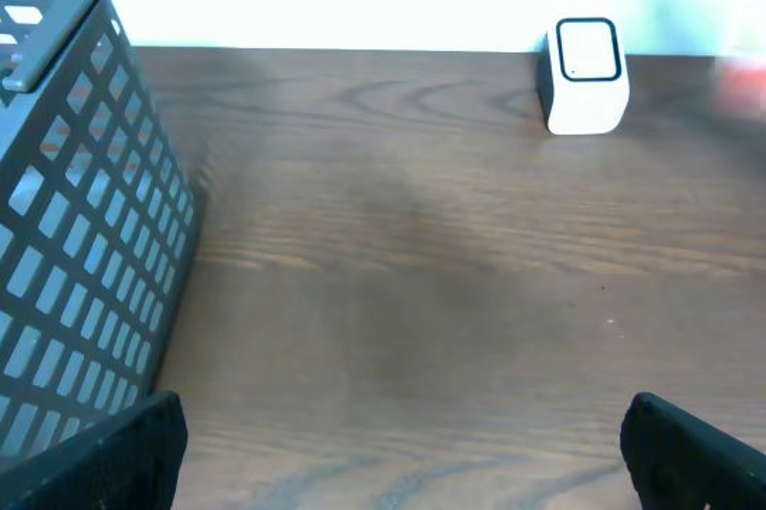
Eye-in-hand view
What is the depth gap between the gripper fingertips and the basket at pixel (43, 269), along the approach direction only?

15.2 centimeters

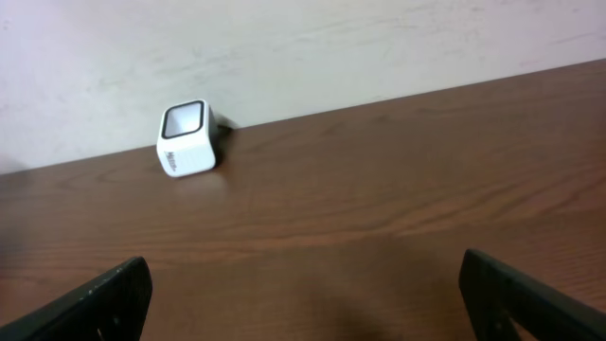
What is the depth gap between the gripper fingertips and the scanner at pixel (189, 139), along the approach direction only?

37.8 centimeters

